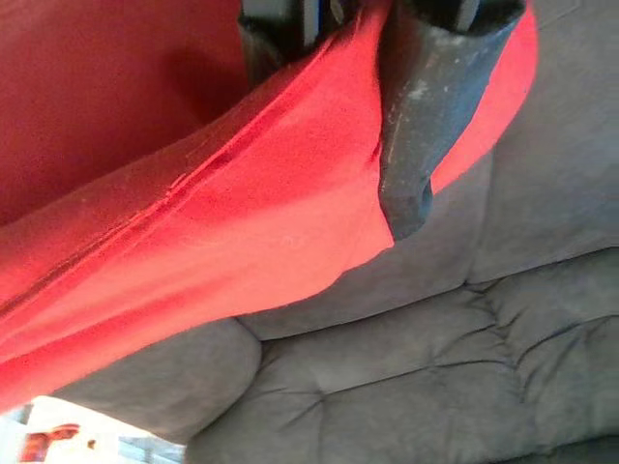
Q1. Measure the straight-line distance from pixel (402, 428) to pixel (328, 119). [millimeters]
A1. About 819 mm.

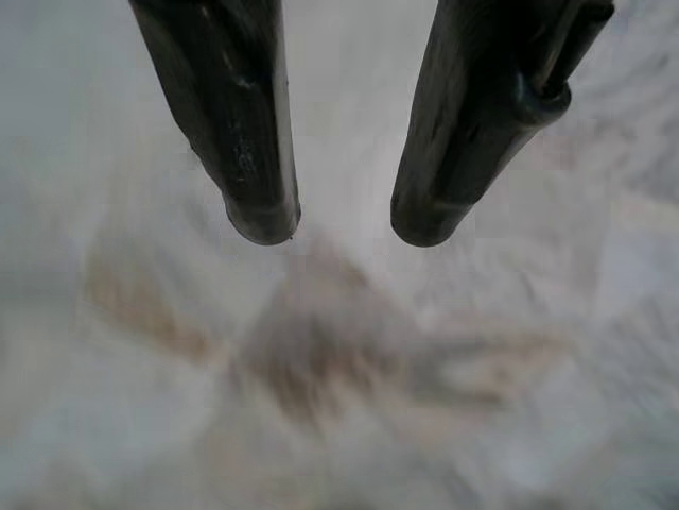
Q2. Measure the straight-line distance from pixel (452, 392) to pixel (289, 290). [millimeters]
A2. About 450 mm.

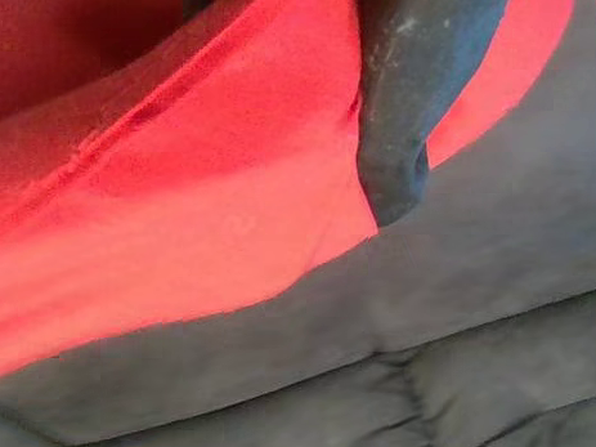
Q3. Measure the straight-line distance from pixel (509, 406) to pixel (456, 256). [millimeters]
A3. About 257 mm.

